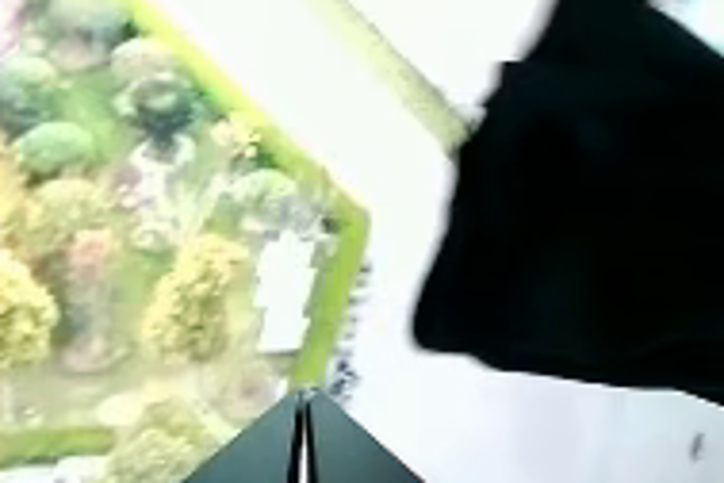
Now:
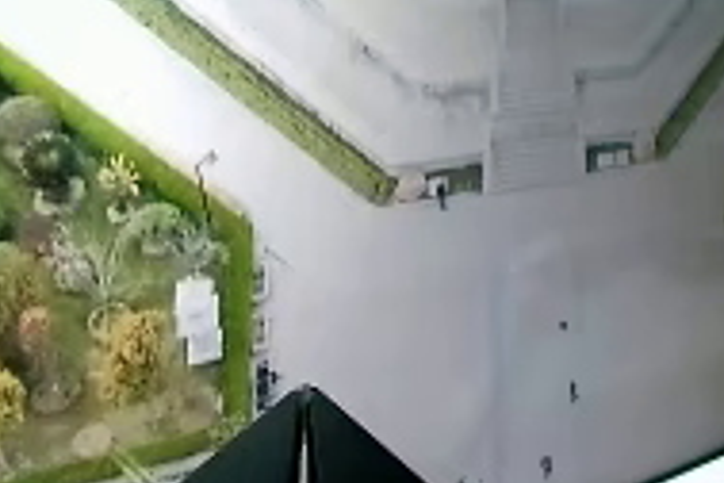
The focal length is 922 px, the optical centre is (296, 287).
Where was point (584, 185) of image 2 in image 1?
out of view
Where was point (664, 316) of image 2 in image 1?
out of view
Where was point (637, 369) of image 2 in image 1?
out of view
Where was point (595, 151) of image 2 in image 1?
out of view
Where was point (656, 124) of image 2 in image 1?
out of view
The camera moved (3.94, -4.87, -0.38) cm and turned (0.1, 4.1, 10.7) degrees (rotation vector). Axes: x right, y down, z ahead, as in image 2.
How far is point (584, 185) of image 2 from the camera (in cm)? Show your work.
In image 1: out of view, so can't triangulate
Depth by eye ≈ 47.6 cm
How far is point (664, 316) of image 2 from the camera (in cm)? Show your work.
In image 1: out of view, so can't triangulate
Depth by eye ≈ 52.4 cm
